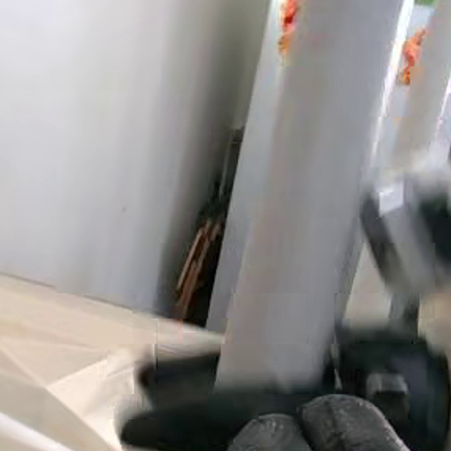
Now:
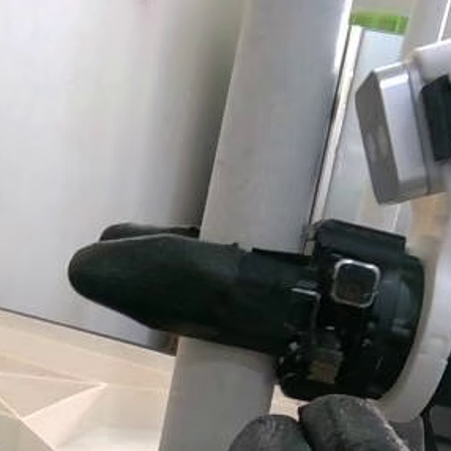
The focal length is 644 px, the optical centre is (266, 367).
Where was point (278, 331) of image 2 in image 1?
moved
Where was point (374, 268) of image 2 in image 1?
moved
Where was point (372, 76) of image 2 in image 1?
moved
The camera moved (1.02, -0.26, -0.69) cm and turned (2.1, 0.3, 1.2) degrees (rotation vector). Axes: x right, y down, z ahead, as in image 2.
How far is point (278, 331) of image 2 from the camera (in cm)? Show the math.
Match in image 1: it moved, so can't triangulate
Depth: about 19.6 cm
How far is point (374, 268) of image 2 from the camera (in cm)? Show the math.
Match in image 1: it moved, so can't triangulate
Depth: about 19.3 cm
